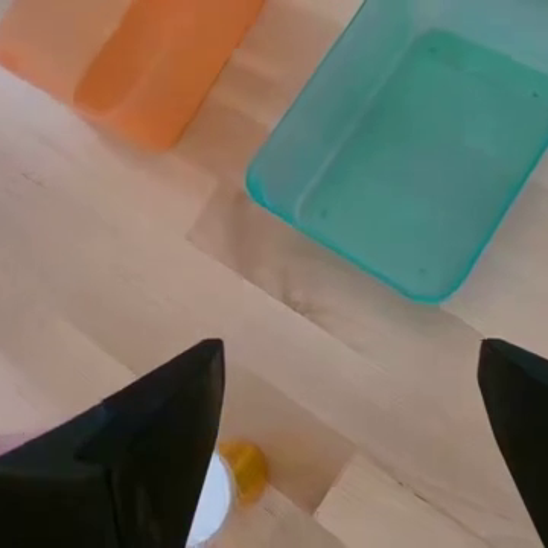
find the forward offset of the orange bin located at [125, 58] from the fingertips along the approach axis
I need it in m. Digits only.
0.332

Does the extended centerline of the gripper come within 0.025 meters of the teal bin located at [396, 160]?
No

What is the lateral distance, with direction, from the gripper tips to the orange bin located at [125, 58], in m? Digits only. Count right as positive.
-0.163

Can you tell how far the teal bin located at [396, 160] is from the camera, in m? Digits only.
0.322

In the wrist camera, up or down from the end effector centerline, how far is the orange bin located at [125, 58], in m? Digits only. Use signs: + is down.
-0.078

